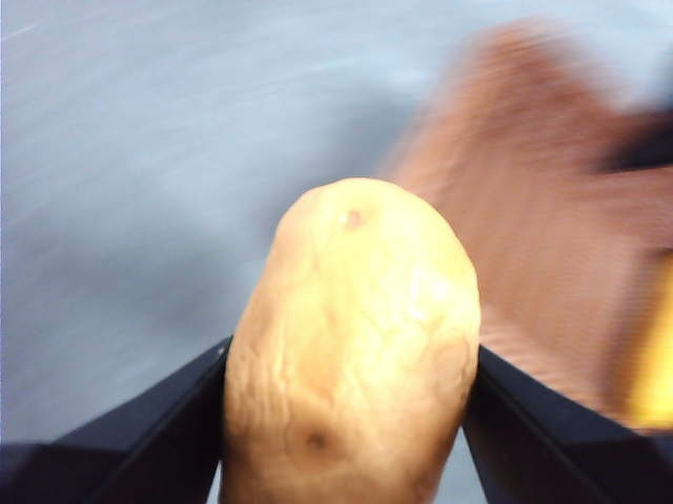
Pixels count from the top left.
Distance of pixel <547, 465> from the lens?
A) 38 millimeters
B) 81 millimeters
B
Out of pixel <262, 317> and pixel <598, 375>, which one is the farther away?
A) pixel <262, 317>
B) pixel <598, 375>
B
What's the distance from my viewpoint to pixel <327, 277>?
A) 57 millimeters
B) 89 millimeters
B
